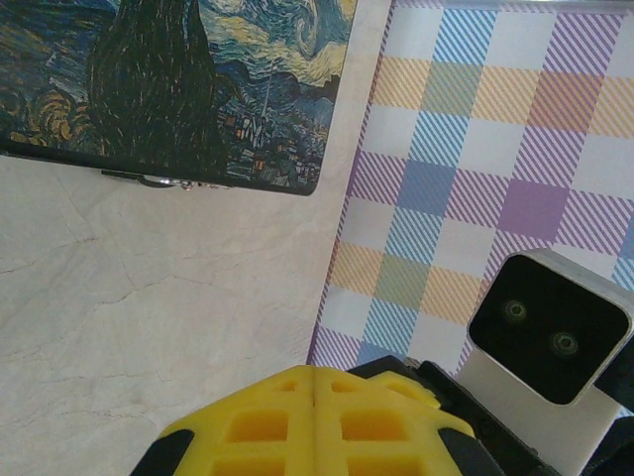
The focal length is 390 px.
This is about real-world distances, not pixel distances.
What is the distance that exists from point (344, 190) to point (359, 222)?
0.345ft

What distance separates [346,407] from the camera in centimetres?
7.0

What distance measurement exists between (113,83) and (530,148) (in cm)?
66.9

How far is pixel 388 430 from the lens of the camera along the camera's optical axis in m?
0.071

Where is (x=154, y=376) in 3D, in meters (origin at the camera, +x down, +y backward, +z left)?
(0.115, -0.324, 0.132)

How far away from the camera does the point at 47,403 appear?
237 mm

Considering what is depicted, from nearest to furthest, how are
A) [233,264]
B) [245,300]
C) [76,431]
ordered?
[76,431], [233,264], [245,300]

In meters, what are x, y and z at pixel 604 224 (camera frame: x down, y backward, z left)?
(-0.023, -0.598, -0.456)

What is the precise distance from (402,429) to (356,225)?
690mm

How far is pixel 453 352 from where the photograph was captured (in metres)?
0.692

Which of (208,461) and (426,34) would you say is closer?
(208,461)

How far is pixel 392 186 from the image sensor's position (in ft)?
2.368

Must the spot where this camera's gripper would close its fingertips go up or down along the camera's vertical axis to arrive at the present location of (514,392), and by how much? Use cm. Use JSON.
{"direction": "down", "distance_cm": 2.7}

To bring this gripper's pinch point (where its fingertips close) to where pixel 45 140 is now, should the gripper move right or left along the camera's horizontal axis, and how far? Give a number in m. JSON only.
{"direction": "left", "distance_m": 0.079}

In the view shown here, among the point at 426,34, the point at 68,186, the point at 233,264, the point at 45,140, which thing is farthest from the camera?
the point at 426,34

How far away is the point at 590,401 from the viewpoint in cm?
13.8

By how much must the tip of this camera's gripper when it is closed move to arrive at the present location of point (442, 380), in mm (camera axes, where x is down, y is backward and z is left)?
(22, -63, -52)

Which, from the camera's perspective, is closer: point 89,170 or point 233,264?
point 89,170

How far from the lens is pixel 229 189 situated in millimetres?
356

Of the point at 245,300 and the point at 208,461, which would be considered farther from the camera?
the point at 245,300

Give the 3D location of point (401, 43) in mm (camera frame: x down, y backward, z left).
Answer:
(-358, -706, -165)

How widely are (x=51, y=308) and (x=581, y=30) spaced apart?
0.781 metres

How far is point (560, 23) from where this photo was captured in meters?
0.614

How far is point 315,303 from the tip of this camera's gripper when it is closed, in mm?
588

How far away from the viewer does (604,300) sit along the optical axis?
0.123 m

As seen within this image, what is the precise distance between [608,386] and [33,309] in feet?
0.874

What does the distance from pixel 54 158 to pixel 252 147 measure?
0.366 ft
